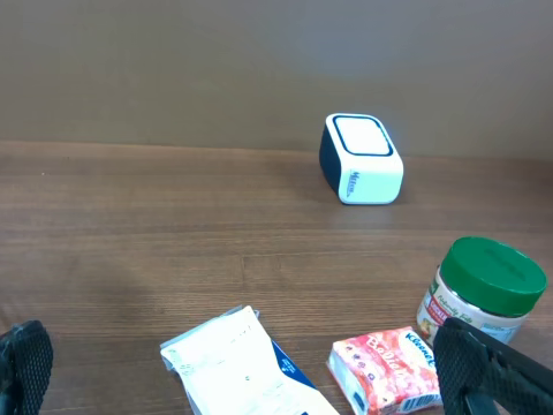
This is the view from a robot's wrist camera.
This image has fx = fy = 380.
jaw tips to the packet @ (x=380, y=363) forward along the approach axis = 12cm
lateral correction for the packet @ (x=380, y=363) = right
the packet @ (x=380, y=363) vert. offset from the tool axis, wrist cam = down: 14cm
